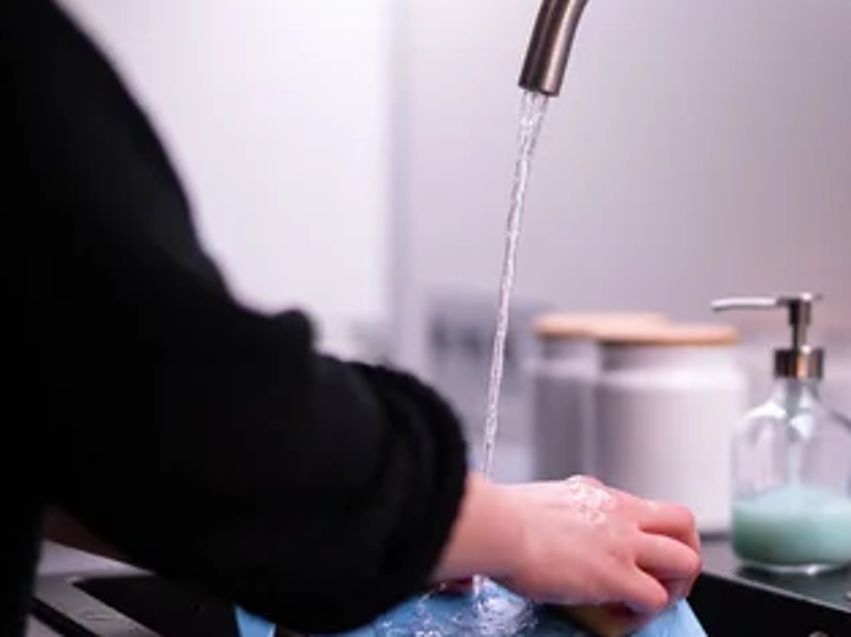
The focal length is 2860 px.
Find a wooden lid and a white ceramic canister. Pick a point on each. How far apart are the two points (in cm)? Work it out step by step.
Wooden lid: pixel (668, 336), depth ≈ 188.7 cm
White ceramic canister: pixel (671, 414), depth ≈ 188.6 cm
Gap in the image plane ≈ 5.2 cm
Depth gap = 188.7 − 188.6 = 0.1 cm
Total distance = √(gap in the image plane² + depth gap²) = √(5.2² + 0.1²) = 5.2 cm
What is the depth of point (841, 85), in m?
1.93
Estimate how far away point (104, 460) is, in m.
1.16
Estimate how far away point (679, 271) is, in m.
2.16
